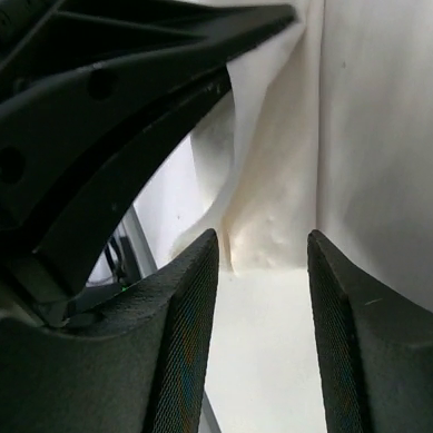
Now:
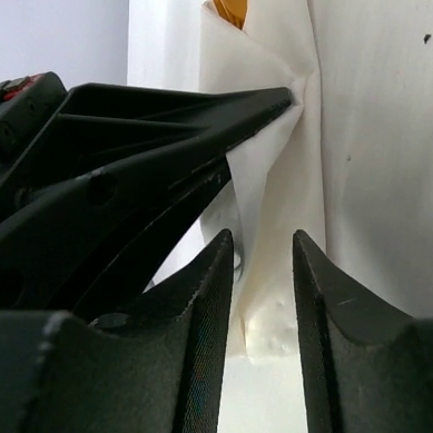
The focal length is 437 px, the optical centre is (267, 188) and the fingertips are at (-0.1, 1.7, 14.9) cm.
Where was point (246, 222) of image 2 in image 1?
[241, 132]
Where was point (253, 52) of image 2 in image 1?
out of view
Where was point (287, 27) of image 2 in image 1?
out of view
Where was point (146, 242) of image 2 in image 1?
[144, 145]
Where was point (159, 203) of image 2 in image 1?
[158, 106]
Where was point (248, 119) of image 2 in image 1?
[249, 31]
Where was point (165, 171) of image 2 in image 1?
[164, 75]
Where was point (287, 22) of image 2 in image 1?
out of view
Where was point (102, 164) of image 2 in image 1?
[103, 59]
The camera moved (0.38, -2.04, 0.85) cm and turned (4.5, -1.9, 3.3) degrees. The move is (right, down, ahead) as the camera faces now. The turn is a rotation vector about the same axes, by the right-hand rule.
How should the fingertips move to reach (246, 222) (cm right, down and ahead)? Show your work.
Match in image 1: (241, 132)
Lens distortion: small
Corrected for the turn = (241, 132) rotated by (-4.5, 1.9, -3.3) degrees = (253, 168)
Shift in y = 168 - 222 = -54 px
Pixels from centre = 168 - 188 = -20 px
Depth = (focal length · move down - pixels from centre · move ahead) / shift = (437 · (-2.04) - (-20) · 0.85) / (-54) = (-891.48 - (-17)) / (-54) = -874.48 / (-54) = 16.2 cm
Right of the camera = (x - centre x) · depth / focal length = (246 - 267) · 16.2 / 437 = -0.8 cm
Down from the camera = (y - centre y) · depth / focal length = (222 - 188) · 16.2 / 437 = 1.3 cm
From the fingertips = (right, down, depth) - fingertips = (-0.8, 1.3, 16.2) - (-0.1, 1.7, 14.9) = (-0.7, -0.4, 1.3) cm
Between the fingers? maybe
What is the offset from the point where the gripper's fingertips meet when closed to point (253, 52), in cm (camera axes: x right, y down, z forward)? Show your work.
Match in image 1: out of view, so can't triangulate
Depth ≈ 17.8 cm
Right of the camera = (x - centre x) · depth / focal length = (253 - 267) · 17.8 / 437 = -0.6 cm
Down from the camera = (y - centre y) · depth / focal length = (52 - 188) · 17.8 / 437 = -5.5 cm
From the fingertips = (right, down, depth) - fingertips = (-0.6, -5.5, 17.8) - (-0.1, 1.7, 14.9) = (-0.5, -7.2, 2.9) cm
Between the fingers? no
